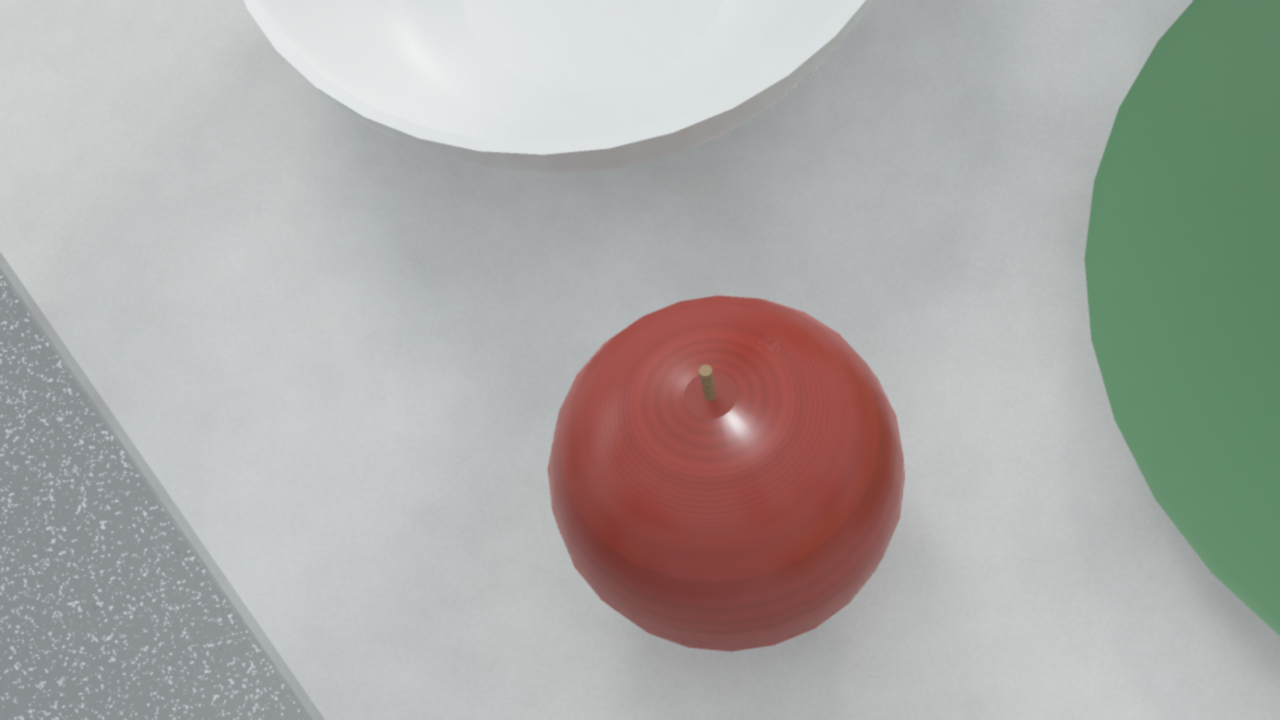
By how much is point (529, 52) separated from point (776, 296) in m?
0.089

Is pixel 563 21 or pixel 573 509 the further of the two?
pixel 563 21

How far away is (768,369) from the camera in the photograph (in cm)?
55.4

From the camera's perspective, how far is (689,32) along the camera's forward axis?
67.0 cm

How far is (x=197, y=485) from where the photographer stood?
24.85 inches

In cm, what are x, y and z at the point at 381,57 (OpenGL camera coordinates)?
(-6.0, 7.1, -66.4)

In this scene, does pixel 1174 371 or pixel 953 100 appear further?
pixel 953 100

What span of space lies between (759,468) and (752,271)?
104 millimetres

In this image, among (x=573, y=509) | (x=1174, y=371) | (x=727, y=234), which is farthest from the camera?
(x=727, y=234)

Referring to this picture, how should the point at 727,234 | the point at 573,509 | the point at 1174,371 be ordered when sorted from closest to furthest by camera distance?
1. the point at 573,509
2. the point at 1174,371
3. the point at 727,234

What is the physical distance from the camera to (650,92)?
66.2 centimetres

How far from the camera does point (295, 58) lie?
62.2cm

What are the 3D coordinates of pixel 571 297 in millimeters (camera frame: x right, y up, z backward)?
(-15, 14, -643)

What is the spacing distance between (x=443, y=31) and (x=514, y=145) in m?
0.083

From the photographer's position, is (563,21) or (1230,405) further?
(563,21)

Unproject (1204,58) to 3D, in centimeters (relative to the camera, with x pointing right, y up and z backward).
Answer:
(12.6, 6.8, -63.8)

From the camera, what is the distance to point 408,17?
2.224ft

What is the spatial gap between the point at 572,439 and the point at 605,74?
0.435ft

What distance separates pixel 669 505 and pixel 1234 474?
125 mm

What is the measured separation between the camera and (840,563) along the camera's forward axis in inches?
21.91

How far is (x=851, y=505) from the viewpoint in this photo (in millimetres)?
553

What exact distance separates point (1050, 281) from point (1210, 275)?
0.036m

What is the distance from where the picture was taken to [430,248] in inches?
25.75
